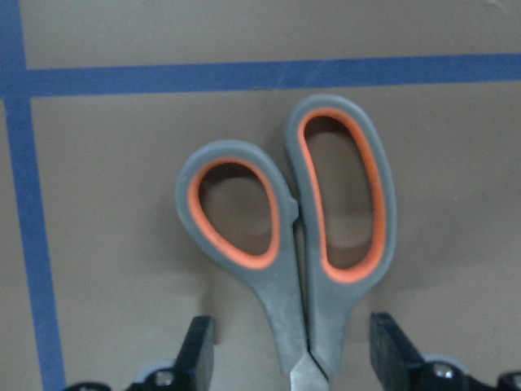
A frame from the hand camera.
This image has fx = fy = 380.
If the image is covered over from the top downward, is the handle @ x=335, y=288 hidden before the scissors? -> Yes
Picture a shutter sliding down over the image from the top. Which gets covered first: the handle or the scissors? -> The handle
